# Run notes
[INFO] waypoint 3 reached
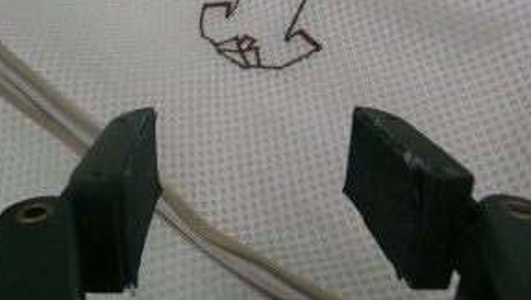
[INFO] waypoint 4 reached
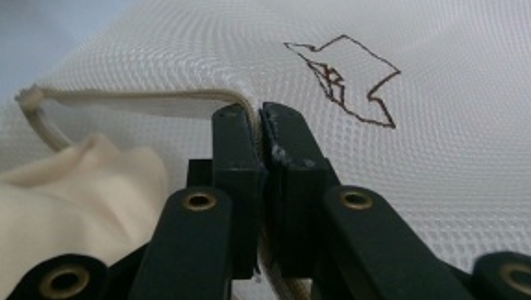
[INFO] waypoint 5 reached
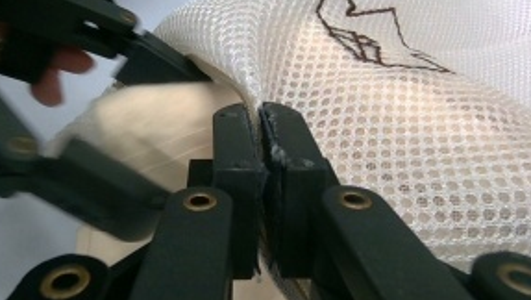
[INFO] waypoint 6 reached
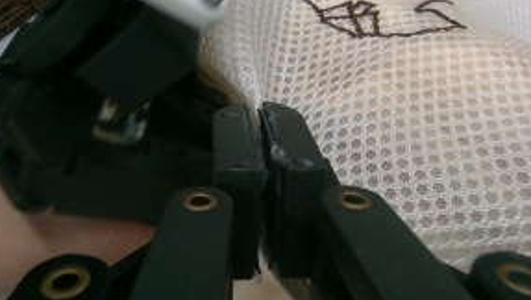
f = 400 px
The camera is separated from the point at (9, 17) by 28.1 cm.
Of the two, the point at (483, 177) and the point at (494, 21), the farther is the point at (494, 21).
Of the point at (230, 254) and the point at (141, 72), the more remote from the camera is the point at (141, 72).
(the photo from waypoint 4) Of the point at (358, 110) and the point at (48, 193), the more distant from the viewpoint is the point at (358, 110).
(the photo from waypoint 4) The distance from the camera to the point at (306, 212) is 8.0 cm.
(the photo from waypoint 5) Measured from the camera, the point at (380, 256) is 6.0 cm away.
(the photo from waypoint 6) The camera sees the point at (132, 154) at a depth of 12.2 cm.
